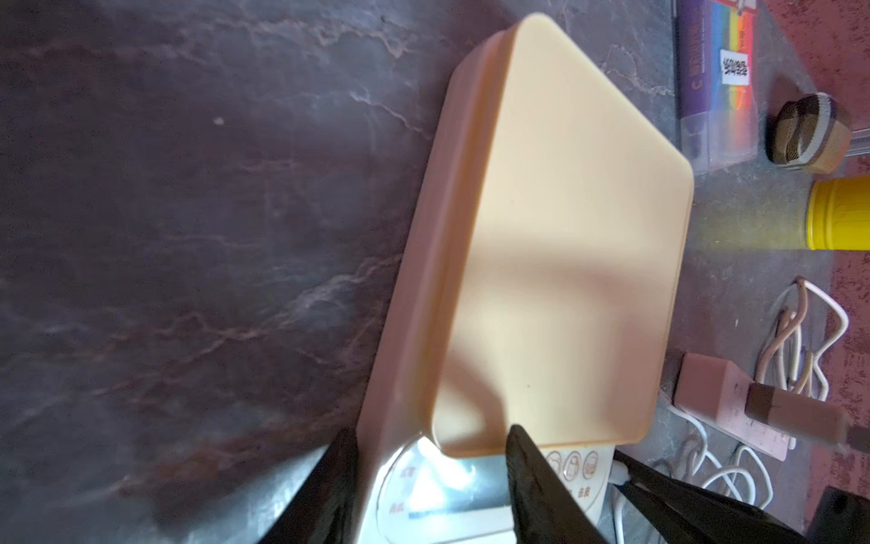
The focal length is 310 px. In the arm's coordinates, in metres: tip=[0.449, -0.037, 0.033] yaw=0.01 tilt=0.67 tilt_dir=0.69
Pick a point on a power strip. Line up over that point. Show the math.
Power strip: at (714, 400)
Where the gripper would land: (432, 442)
Error right in the image ≈ 0.233 m
Error up in the image ≈ -0.045 m (as if seen from straight overhead; perspective puts the point's pixel above the landing spot)
Image right, in the arm's axes = (cos(yaw), sin(yaw)) = (cos(0.01), sin(0.01)) = (1.000, 0.010)
Image up, in the arm's axes = (-sin(yaw), cos(yaw)) = (-0.010, 1.000)
Move = error right * image right + error up * image up = 0.233 * (1.000, 0.010) + (-0.045) * (-0.010, 1.000) = (0.233, -0.043) m
Goal = tip + move = (0.449, -0.037) + (0.233, -0.043) = (0.682, -0.080) m
Distance to move = sqrt(0.233^2 + (-0.043)^2) = 0.237 m
Already lined up (within 0.02 m)? 0.237 >= 0.02, so no
